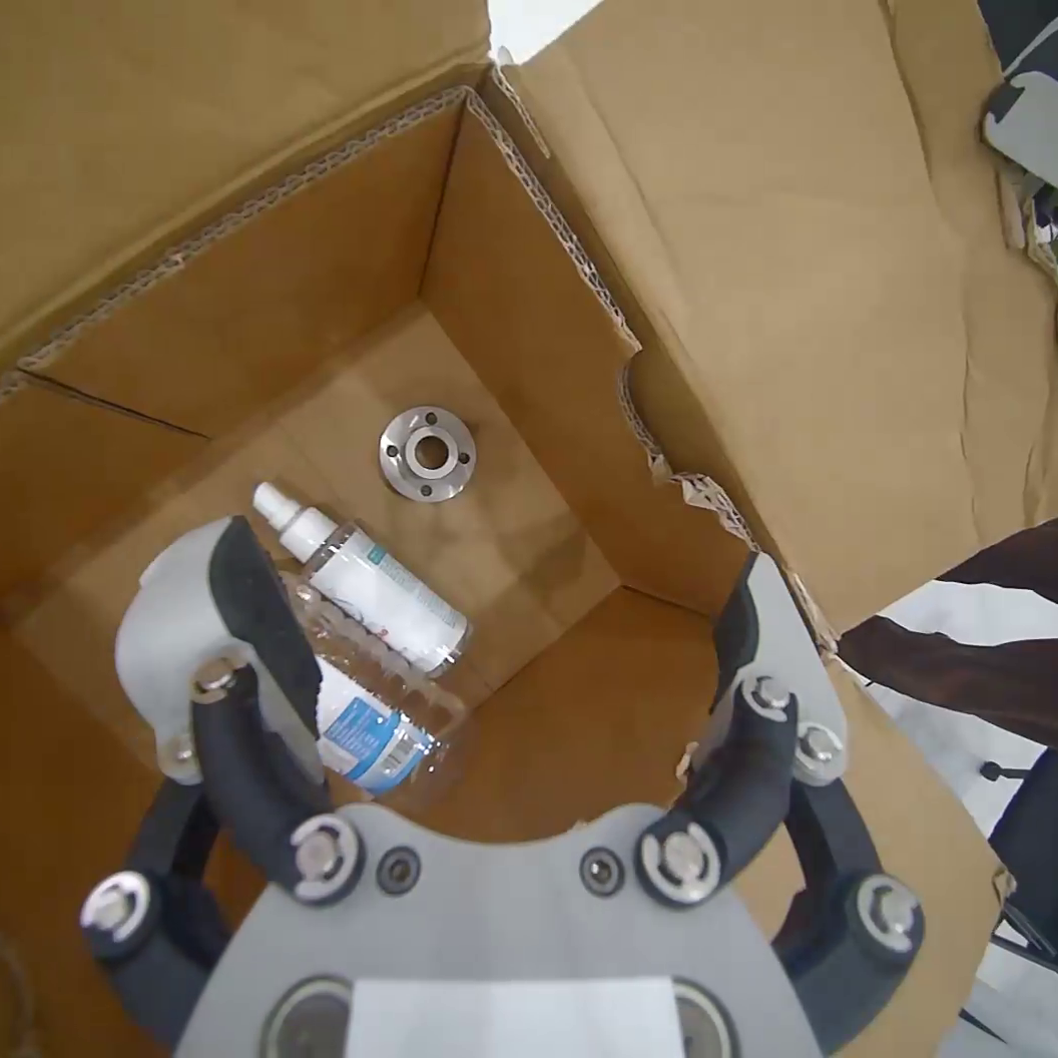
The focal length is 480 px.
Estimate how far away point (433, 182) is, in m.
0.17
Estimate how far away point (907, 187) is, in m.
0.15
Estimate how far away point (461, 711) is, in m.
0.27
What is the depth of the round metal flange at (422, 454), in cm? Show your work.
True size: about 5.7 cm
Endpoints: (379, 454), (476, 454)
Size in the image = 476 - 379 = 97 px
Distance = focal length * true size / size in the image = 480 * 5.7 / 97 = 28.2 cm
